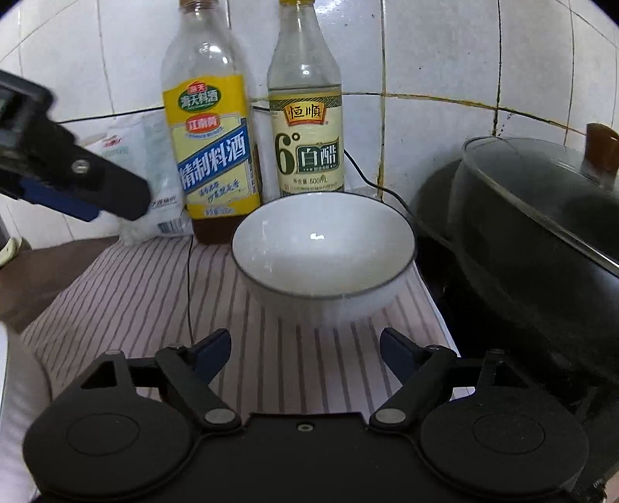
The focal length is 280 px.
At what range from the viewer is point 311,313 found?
0.482 ft

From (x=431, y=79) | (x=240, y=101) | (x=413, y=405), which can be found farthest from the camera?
(x=431, y=79)

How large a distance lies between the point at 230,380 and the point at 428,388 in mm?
130

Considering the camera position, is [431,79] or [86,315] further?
[431,79]

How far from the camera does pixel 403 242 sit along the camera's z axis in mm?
174

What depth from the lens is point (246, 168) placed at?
0.792ft

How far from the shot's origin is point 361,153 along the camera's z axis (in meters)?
0.30

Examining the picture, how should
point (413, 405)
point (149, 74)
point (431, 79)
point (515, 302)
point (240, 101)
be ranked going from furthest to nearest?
point (431, 79) → point (149, 74) → point (240, 101) → point (515, 302) → point (413, 405)

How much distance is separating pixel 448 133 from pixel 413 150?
0.176 ft

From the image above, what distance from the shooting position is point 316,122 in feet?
0.71

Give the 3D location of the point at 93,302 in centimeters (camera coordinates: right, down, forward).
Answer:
(-20.3, 3.5, 22.5)

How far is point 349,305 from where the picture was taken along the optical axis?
14.4 centimetres

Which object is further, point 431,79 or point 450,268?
point 431,79

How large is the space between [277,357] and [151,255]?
19.2 cm

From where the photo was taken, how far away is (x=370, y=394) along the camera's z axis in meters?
0.15

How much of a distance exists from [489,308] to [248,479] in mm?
190

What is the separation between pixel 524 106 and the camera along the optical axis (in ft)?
0.83

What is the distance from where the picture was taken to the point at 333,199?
0.744 feet

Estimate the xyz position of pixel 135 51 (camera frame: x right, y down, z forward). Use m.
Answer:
(-0.181, -0.234, 0.207)

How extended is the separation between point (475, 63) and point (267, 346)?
0.38 metres

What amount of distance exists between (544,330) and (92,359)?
0.32 metres

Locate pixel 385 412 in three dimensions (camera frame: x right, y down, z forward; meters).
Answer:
(0.019, 0.033, 0.057)
